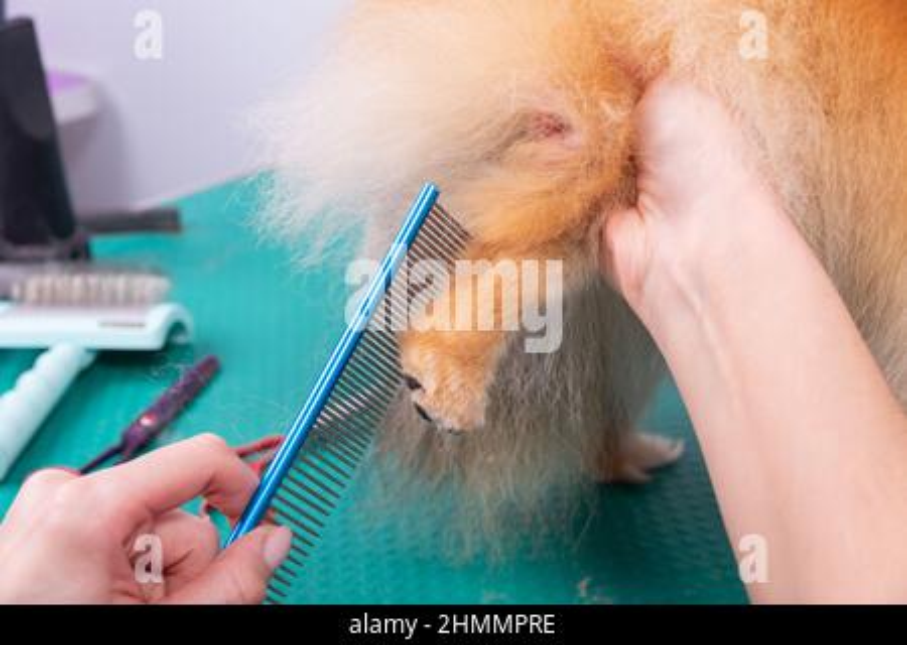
| distance from camera to the blue metal comb @ [349, 394] (m) | 0.561 |
| true width of the blue metal comb @ [349, 394] (m) | 0.030 |
| the purple object @ [158, 414] observed depth (m) | 0.696 |
| the blue metal comb @ [349, 394] overall length (m) | 0.178 |
